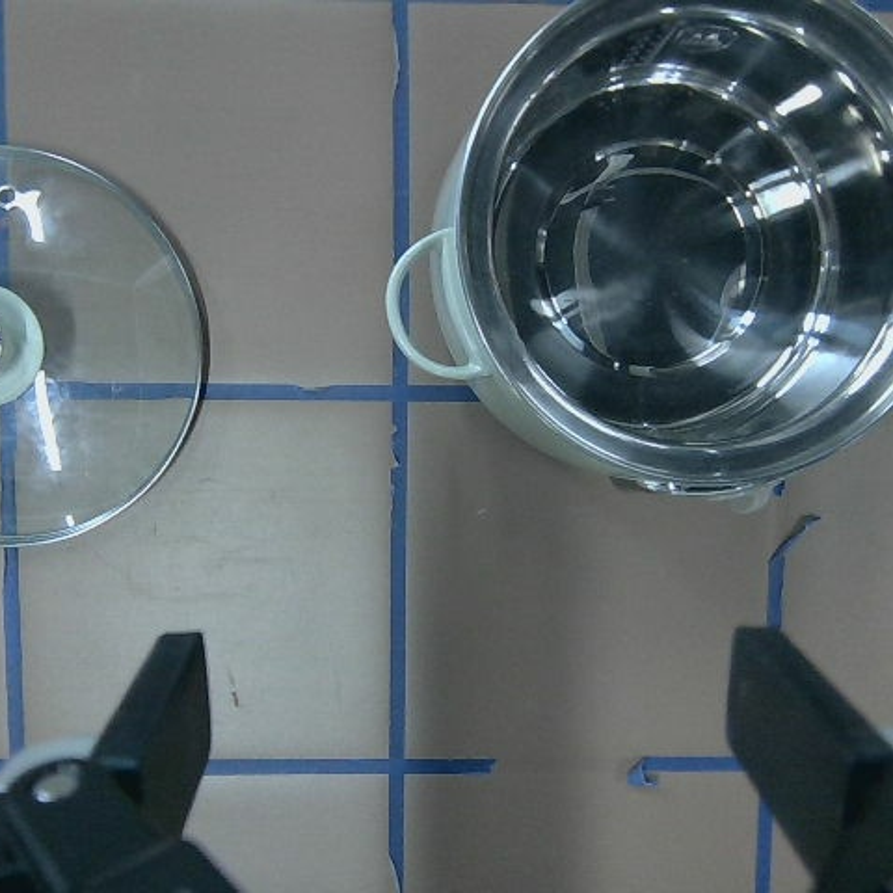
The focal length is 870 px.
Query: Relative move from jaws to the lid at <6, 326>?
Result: 23.7 cm to the left, 3.5 cm up and 32.7 cm forward, gripper frame.
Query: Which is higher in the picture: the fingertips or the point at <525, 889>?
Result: The fingertips are higher in the picture.
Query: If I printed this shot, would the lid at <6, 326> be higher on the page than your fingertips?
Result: Yes.
